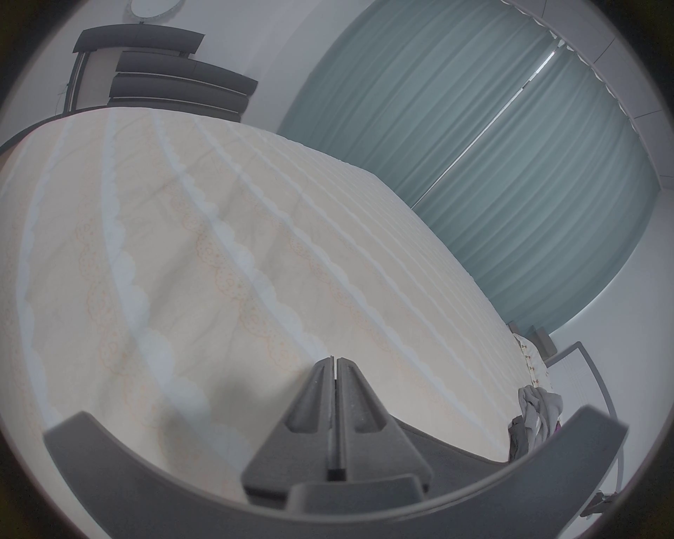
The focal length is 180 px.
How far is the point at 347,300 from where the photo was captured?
0.558 ft

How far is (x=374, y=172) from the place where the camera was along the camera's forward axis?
54.45 inches

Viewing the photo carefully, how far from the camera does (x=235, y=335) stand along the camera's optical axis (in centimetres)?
9.5

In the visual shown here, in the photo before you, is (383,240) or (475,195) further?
(475,195)

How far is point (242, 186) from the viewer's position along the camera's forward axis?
0.611 feet

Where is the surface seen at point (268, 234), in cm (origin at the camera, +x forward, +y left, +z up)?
(16.3, 6.4, 3.3)

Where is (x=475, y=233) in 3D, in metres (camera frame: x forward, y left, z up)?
(1.142, -1.044, 0.271)

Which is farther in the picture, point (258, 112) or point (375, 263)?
point (258, 112)

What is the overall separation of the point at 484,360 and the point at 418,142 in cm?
147.5

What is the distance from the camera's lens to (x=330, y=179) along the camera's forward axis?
397 mm

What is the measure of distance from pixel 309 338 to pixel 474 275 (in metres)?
1.57

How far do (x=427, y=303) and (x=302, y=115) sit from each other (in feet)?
7.10

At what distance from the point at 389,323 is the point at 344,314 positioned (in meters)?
0.06

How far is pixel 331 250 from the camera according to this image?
0.21 metres

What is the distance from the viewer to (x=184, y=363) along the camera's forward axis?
0.225ft

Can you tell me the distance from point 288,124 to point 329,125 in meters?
0.57

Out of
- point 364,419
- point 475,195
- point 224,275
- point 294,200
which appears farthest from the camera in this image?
point 475,195

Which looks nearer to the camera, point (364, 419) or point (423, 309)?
point (364, 419)

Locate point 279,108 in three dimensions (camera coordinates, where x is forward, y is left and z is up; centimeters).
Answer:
(152.3, 62.1, 175.4)

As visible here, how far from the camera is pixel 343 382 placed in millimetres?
72

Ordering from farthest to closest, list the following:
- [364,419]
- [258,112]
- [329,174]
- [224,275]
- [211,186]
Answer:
[258,112] > [329,174] > [211,186] > [224,275] > [364,419]

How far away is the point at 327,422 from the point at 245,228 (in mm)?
155

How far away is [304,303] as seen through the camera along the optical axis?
14.0cm
